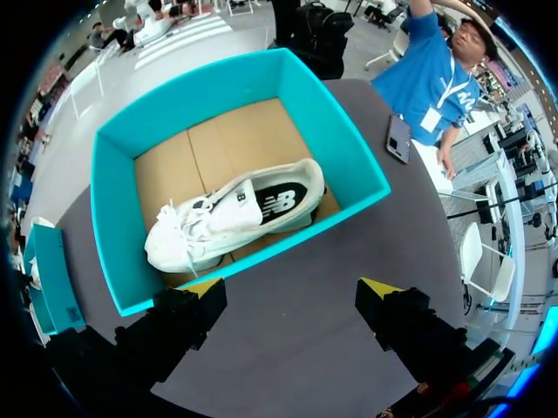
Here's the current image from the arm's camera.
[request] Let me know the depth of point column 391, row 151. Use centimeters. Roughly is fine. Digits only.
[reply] 37
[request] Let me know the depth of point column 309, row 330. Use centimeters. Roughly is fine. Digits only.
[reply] 29
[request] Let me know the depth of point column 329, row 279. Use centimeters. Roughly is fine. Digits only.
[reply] 31
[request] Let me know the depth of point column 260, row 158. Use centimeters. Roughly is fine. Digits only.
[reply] 32
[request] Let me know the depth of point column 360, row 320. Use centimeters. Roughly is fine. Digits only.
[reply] 30
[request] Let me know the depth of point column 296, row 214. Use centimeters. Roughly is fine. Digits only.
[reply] 21
